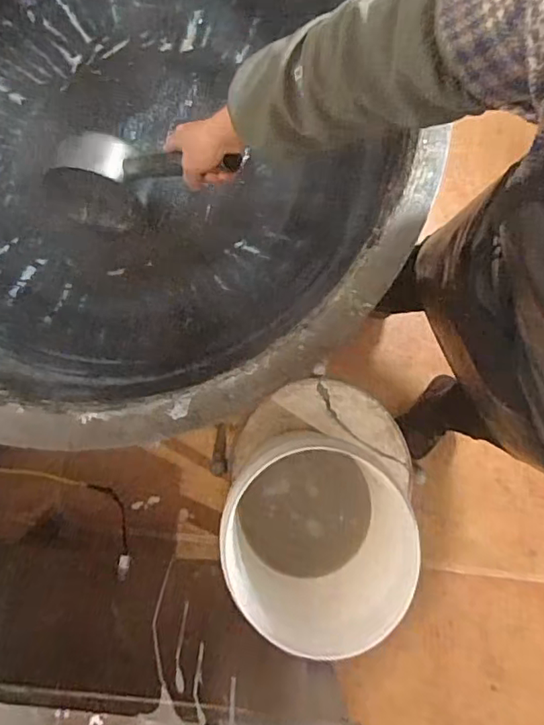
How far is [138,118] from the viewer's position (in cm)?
83.1

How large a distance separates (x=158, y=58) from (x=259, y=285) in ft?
1.459

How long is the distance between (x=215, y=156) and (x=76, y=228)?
0.376m

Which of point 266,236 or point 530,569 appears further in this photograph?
point 530,569

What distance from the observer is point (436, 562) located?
141.9 cm

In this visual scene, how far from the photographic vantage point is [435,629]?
4.761 ft

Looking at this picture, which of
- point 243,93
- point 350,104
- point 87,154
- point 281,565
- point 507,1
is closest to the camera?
point 507,1

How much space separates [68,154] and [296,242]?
36.0cm

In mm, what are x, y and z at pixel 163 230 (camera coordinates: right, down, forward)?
(-183, -228, 844)

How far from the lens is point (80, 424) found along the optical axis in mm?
537

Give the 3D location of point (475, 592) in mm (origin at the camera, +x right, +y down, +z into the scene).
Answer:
(448, 472, 1441)

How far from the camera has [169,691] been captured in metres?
0.751

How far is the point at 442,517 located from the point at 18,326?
3.494 ft

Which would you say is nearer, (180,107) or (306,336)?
(306,336)

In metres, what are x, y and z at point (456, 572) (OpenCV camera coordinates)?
(0.403, 0.428, 1.423)

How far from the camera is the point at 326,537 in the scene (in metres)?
0.887

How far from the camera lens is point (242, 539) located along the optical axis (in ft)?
2.929

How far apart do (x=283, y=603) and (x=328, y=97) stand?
0.625 metres

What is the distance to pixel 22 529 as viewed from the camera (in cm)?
132.1

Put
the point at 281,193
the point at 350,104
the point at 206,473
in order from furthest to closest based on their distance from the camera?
the point at 206,473, the point at 281,193, the point at 350,104

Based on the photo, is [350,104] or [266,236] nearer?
[350,104]

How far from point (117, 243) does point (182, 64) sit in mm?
333

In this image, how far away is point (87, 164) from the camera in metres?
0.695
